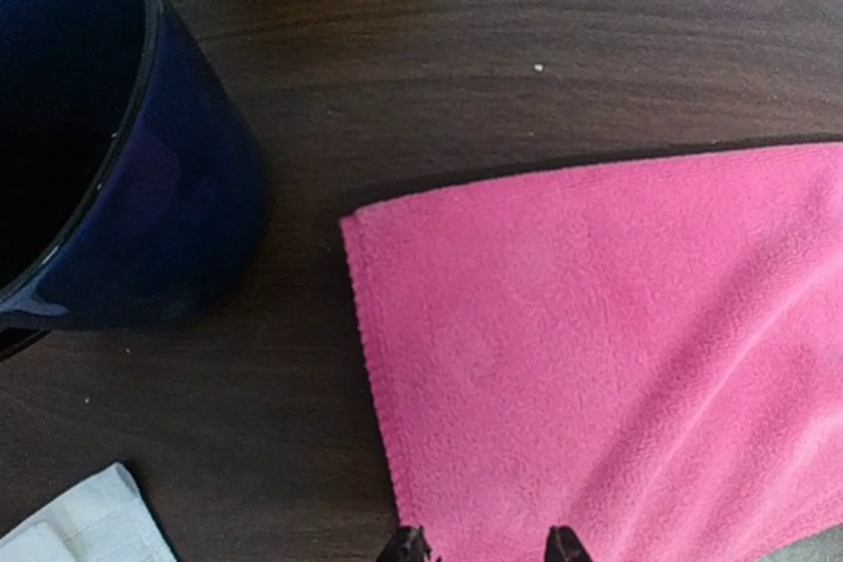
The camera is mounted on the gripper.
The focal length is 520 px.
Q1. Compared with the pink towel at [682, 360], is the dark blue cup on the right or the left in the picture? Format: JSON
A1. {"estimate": "left"}

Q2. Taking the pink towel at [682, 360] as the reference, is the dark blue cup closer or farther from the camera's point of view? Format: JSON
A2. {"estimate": "closer"}

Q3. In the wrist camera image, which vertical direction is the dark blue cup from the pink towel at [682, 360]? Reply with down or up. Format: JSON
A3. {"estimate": "up"}

